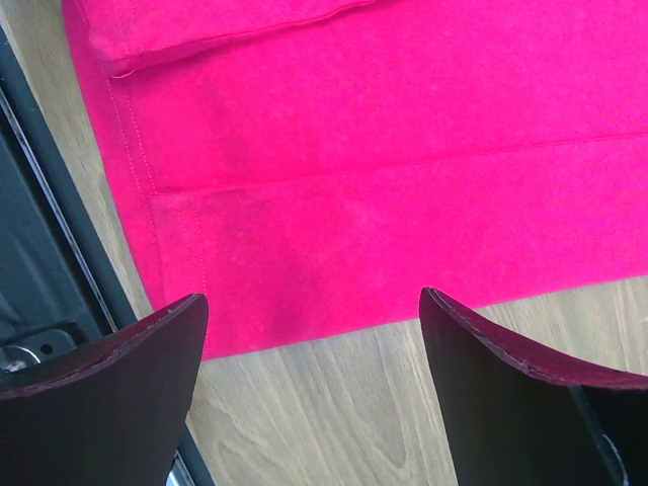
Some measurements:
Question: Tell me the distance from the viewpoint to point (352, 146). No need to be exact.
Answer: 21 cm.

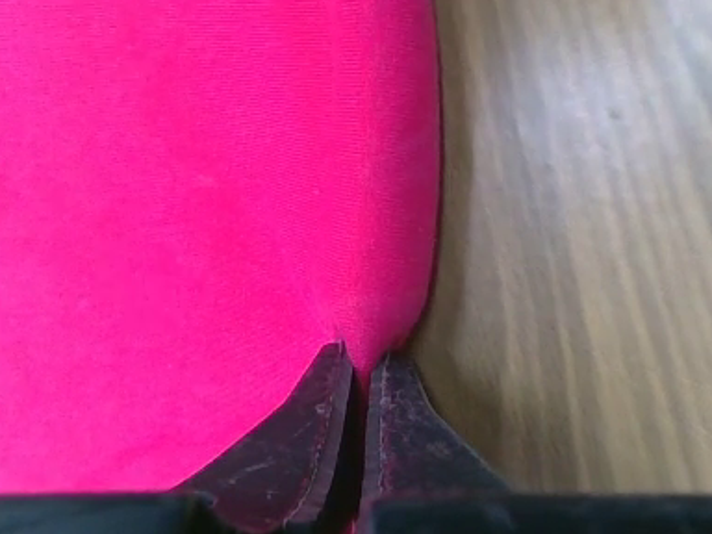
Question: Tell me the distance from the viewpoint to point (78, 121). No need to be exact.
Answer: 17 cm.

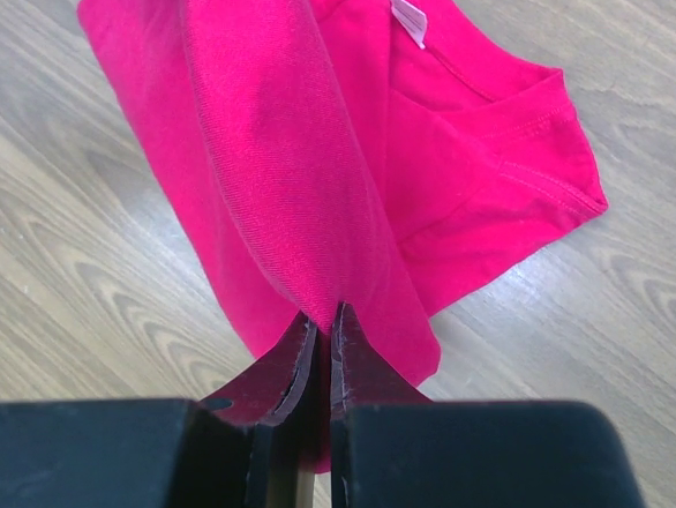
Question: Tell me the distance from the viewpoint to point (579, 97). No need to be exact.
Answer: 25 cm.

